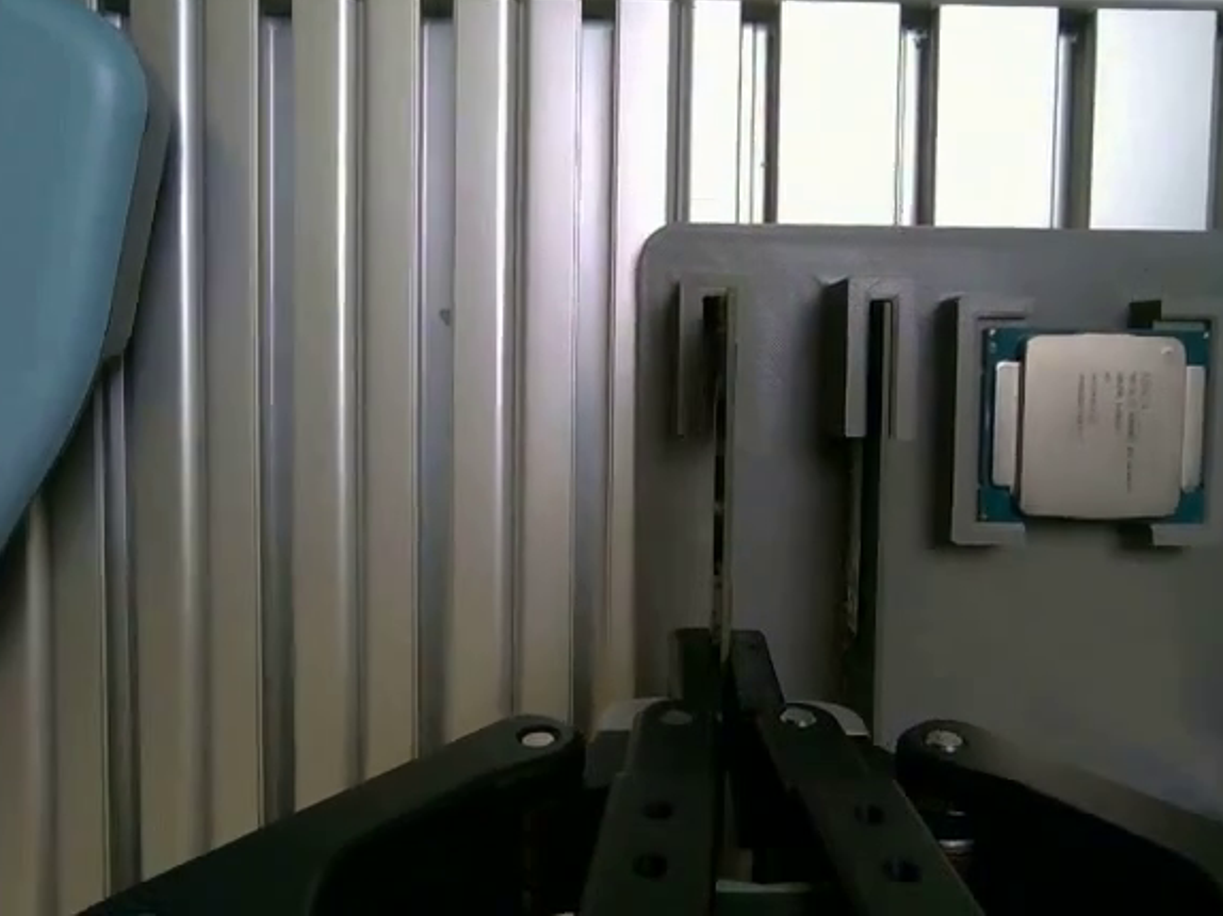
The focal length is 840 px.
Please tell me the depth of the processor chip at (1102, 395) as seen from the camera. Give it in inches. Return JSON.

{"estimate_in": 7.5}

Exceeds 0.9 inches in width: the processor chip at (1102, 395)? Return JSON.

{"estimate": true}

